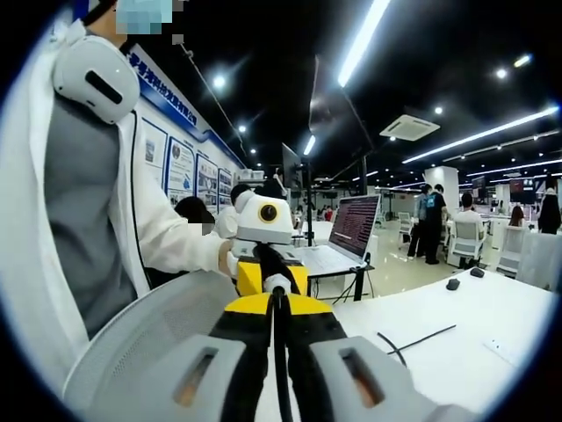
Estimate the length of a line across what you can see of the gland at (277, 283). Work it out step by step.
Actual size: about 2.1 cm
Edge pixels: (263, 283), (290, 283)
Size in the image = 290 - 263 = 27 px
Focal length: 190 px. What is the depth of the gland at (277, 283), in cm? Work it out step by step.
Distance from the camera = focal length * actual size / size in the image = 190 * 2.1 / 27 = 14.8 cm
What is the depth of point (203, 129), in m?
2.615
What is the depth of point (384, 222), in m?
5.097
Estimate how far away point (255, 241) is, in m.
0.253
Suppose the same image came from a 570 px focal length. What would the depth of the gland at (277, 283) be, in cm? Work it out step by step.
Distance from the camera = focal length * actual size / size in the image = 570 * 2.1 / 27 = 44.3 cm
